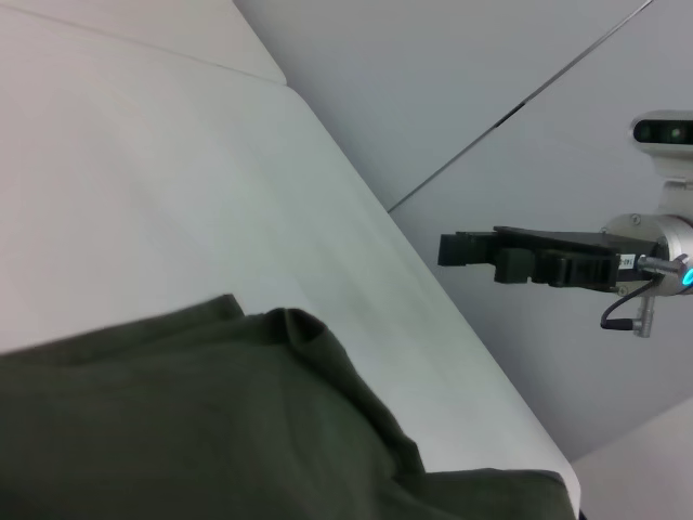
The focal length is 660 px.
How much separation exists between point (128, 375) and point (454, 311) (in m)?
0.547

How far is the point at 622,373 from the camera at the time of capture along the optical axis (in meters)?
0.768

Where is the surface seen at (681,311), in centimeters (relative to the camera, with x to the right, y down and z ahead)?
(37.8, 5.2, 73.5)

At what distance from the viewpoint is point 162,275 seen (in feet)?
1.271

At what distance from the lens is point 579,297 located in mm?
775

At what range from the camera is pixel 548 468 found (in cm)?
69.9

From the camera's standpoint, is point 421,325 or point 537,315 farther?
point 537,315

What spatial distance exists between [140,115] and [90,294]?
19.9 centimetres

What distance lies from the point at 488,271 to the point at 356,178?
19.8 cm

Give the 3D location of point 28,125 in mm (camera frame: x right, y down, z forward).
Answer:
(-177, -79, 380)

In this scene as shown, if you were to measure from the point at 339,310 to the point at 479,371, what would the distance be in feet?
0.802

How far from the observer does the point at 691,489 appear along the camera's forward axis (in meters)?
0.764

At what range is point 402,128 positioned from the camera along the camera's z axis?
822 millimetres

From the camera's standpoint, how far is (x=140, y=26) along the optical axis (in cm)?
58.8

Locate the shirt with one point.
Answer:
(184, 424)

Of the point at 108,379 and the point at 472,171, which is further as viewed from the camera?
the point at 472,171

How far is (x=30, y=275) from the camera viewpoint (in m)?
0.310

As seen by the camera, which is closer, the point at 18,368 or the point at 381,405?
the point at 18,368
